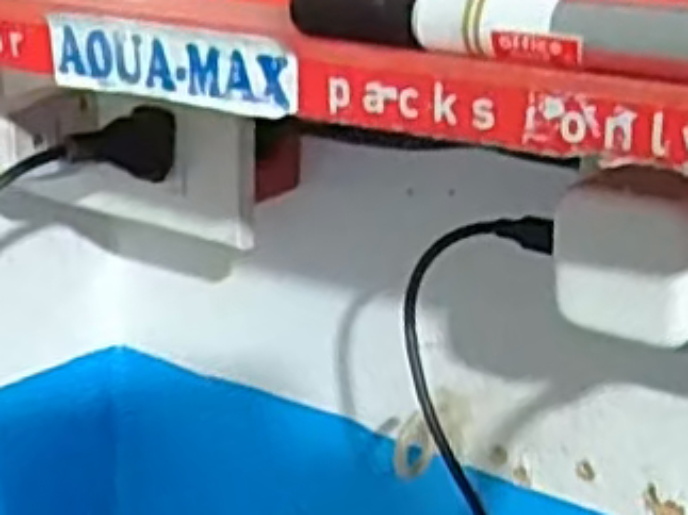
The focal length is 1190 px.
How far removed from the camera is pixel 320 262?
48.9cm

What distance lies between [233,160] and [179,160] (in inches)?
0.97

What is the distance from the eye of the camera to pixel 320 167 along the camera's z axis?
1.576ft

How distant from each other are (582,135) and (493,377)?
0.671 ft

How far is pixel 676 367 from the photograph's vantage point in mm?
397

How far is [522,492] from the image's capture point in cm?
45.3

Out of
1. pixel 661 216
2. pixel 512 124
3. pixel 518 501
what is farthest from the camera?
pixel 518 501

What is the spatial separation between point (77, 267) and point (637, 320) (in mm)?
297

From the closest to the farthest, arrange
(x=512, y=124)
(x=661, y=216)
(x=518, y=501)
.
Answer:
(x=512, y=124) < (x=661, y=216) < (x=518, y=501)

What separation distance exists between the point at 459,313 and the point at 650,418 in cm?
8.3

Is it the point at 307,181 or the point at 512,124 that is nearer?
the point at 512,124

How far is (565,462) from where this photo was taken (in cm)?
43.9

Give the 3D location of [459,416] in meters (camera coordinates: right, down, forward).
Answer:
(0.045, 0.062, 0.460)

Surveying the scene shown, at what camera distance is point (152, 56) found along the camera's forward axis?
12.90 inches

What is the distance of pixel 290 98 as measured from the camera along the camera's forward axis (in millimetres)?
303

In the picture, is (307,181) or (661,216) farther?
(307,181)

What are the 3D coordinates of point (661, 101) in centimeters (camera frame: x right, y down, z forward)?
(6.5, -3.2, 24.5)

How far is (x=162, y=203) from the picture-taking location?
453 millimetres

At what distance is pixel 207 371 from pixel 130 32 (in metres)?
0.233

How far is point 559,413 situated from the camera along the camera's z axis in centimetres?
43.6

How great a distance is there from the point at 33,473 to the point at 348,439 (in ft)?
0.496

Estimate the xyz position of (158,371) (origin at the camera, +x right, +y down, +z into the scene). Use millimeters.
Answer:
(-86, 53, 558)
